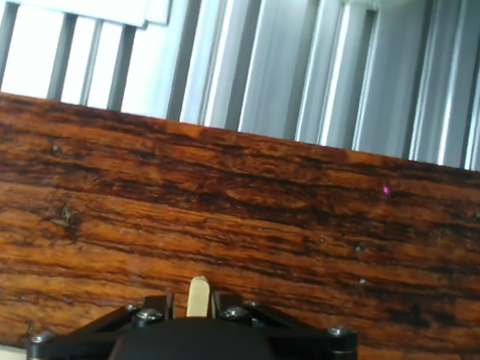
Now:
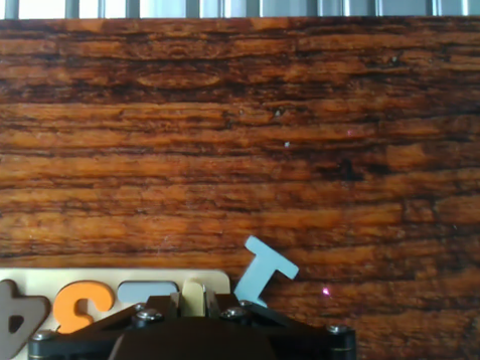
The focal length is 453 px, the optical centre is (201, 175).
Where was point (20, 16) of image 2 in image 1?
[122, 109]
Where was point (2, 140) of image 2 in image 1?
[86, 229]
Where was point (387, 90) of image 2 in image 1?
[466, 244]
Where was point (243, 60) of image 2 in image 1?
[331, 190]
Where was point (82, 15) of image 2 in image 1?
[182, 118]
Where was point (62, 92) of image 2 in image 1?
[152, 191]
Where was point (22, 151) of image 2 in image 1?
[103, 243]
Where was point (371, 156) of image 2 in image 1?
[440, 306]
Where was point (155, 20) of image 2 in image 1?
[252, 136]
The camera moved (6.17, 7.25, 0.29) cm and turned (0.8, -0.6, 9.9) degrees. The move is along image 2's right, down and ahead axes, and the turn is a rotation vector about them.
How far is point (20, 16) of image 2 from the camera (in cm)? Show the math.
Same point in image 1: (122, 109)
Lens distortion: small
Corrected for the turn = (122, 109) rotated by (-0.8, 0.6, -9.9) degrees = (117, 130)
Parallax in y = 130 − 16 = 114 px
Pixels from centre = 130 − 175 = -45 px
Depth = (focal length × move down − pixels from centre × move ahead) / parallax = (453 × 7.25 − (-45) × 0.29) / 114 = (3284.25 − (-13.05)) / 114 = 3297.3 / 114 = 28.9 cm
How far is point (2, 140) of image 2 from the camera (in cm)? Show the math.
Same point in image 1: (86, 229)
Lens distortion: small
Corrected for the turn = (86, 229) rotated by (-0.8, 0.6, -9.9) degrees = (102, 254)
Parallax in y = 254 − 140 = 114 px
Pixels from centre = 254 − 175 = 79 px
Depth = (focal length × move down − pixels from centre × move ahead) / parallax = (453 × 7.25 − 79 × 0.29) / 114 = (3284.25 − 22.91) / 114 = 3261.34 / 114 = 28.6 cm
